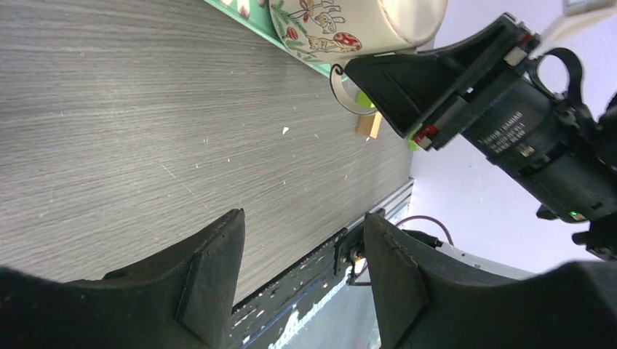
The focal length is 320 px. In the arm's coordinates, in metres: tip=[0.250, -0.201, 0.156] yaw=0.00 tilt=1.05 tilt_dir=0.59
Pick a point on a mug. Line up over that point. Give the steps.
Mug: at (330, 30)
Where the gripper would land: (142, 160)
Offset right in the image ≈ 0.121 m
Offset up in the image ≈ 0.087 m
Image right, in the arm's axes = (cos(yaw), sin(yaw)) = (cos(0.00), sin(0.00)) = (1.000, 0.000)
Image up, in the arm's axes = (-sin(yaw), cos(yaw)) = (0.000, 1.000)
Move = offset right * image right + offset up * image up = 0.121 * (1.000, 0.000) + 0.087 * (0.000, 1.000) = (0.121, 0.087) m
New position = tip + move = (0.250, -0.201) + (0.121, 0.087) = (0.371, -0.114) m
Length of the move = sqrt(0.121^2 + 0.087^2) = 0.149 m
Lined up to begin with (within 0.02 m)? 0.149 >= 0.02, so no
